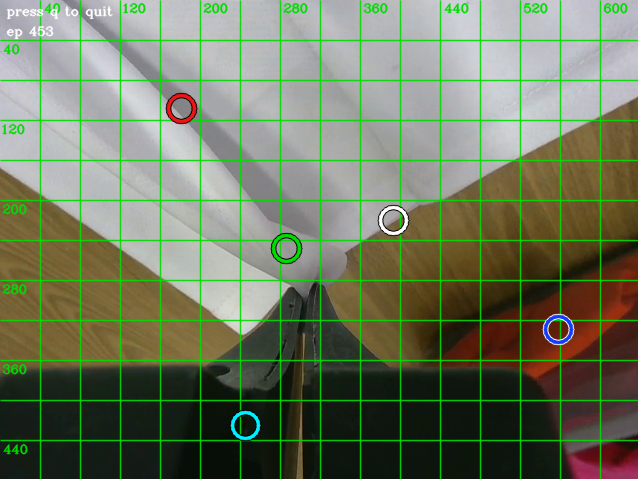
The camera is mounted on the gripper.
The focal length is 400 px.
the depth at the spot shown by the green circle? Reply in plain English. The spot shown by the green circle is at a depth of 14.9 cm.
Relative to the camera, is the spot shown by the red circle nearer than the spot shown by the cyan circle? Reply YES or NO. NO
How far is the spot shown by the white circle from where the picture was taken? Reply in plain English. From the lens, the spot shown by the white circle is about 17.9 cm away.
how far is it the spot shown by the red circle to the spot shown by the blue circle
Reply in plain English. The Euclidean distance from the spot shown by the red circle to the spot shown by the blue circle measures 18.0 cm.
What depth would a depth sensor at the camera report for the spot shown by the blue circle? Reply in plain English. From the viewpoint of this photo, the spot shown by the blue circle is 16.9 cm away.
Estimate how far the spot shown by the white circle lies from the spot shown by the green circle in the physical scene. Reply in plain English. Between the spot shown by the green circle and the spot shown by the white circle, the distance is 5.6 cm.
